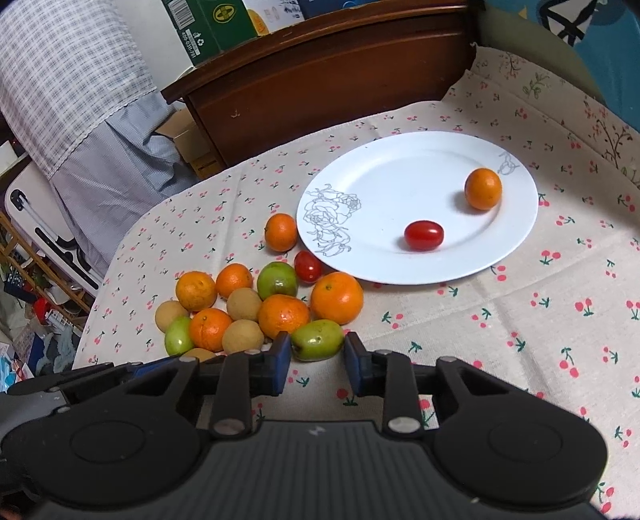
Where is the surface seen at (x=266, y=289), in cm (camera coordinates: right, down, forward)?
(-3.3, 1.3, 19.8)

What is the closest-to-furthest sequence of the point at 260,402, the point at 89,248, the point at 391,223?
the point at 260,402
the point at 391,223
the point at 89,248

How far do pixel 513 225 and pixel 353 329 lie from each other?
12.9 cm

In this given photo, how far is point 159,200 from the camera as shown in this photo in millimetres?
586

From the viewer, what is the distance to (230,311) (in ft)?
0.654

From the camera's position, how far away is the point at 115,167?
1.680 feet

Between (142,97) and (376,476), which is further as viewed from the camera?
(142,97)

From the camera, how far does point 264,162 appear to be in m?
0.381

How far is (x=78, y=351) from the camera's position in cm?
26.5

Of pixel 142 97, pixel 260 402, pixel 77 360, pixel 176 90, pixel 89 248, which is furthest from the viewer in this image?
pixel 89 248

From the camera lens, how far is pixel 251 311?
19.5cm

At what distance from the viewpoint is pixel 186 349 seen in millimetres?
194

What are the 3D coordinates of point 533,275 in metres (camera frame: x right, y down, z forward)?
(0.136, 0.004, 0.150)

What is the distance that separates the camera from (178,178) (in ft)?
2.065

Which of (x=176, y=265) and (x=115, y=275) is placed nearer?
(x=176, y=265)

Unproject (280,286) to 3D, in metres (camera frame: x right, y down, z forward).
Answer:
(-0.024, 0.011, 0.196)

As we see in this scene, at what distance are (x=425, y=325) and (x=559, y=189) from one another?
18.1 cm

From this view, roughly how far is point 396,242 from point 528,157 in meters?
0.178

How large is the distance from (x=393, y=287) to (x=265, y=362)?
108 millimetres

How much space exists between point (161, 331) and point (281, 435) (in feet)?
0.743

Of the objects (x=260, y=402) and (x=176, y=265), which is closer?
(x=260, y=402)

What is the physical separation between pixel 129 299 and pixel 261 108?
0.324 meters

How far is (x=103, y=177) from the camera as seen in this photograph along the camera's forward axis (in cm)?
51.5
